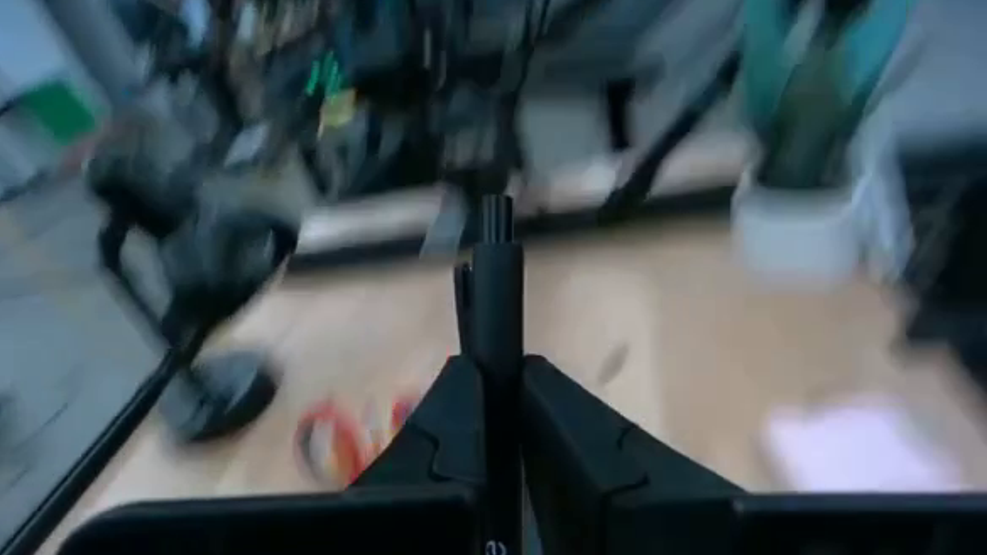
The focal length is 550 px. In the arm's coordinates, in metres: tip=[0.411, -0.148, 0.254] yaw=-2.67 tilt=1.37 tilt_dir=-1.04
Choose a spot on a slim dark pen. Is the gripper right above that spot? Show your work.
Slim dark pen: pixel (494, 359)
Spot straight below the gripper: (501, 375)
Offset right in the image ≈ 0.000 m
Offset up in the image ≈ -0.006 m, ignoring height (the point only appears above the landing spot because of the viewpoint)
Image right, in the arm's axes = (cos(yaw), sin(yaw)) = (cos(-2.67), sin(-2.67)) = (-0.891, -0.454)
Image up, in the arm's axes = (-sin(yaw), cos(yaw)) = (0.454, -0.891)
Move = offset right × image right + offset up × image up = 0.000 × (-0.891, -0.454) + (-0.006) × (0.454, -0.891) = (-0.003, 0.005) m
New position = tip + move = (0.411, -0.148) + (-0.003, 0.005) = (0.408, -0.143) m
Distance to move = √((-0.003)² + 0.005²) = 0.006 m
Lined up (within 0.02 m)? 0.006 < 0.02, so yes
